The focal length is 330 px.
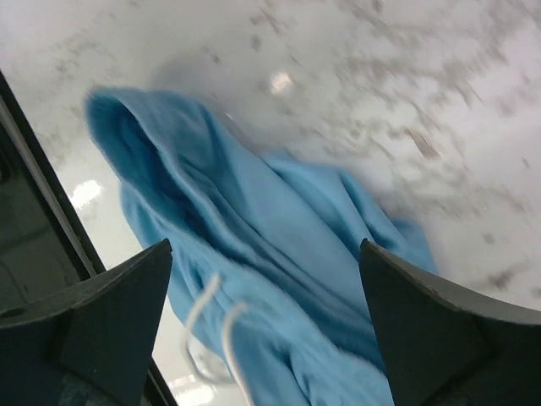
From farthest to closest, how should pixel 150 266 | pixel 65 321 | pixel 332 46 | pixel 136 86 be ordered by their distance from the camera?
pixel 136 86, pixel 332 46, pixel 150 266, pixel 65 321

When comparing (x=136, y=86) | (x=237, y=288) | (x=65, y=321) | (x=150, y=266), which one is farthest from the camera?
(x=136, y=86)

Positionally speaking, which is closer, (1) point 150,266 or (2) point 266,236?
(1) point 150,266

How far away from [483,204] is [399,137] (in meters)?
0.080

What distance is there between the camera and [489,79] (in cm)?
22.8

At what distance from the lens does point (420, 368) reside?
0.298 feet

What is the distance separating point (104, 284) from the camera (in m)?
0.096

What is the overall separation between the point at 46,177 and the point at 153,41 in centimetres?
16.4

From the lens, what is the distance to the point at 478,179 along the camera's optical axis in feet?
0.792

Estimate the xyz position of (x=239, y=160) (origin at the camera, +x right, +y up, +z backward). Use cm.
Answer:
(-2.0, 3.0, -22.7)

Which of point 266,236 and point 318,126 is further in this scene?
point 318,126

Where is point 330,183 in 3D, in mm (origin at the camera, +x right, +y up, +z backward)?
(39, 13, -209)

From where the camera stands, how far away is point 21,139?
12.03 inches

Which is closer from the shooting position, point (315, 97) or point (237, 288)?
point (237, 288)

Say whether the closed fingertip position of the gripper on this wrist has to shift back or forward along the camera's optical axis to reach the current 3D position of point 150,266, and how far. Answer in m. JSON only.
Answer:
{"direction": "back", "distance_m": 0.025}

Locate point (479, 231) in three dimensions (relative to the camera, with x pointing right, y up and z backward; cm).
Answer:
(15.9, -2.1, -24.8)

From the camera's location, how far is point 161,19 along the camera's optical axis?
0.260 metres

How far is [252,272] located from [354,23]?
19.0 centimetres

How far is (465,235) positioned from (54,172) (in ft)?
1.178

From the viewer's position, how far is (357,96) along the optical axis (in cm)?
24.5

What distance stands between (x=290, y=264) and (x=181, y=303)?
0.095 meters

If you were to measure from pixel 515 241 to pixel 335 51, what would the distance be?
0.195 metres

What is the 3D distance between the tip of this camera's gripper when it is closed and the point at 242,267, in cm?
6.7

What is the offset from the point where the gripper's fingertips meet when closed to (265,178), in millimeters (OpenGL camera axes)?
(0, 37, -69)

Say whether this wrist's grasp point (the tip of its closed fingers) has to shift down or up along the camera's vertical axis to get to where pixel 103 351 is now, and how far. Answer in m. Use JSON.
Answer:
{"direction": "down", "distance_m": 0.019}

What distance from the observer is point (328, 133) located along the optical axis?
0.254 metres

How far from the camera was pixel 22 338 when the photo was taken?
0.059 m
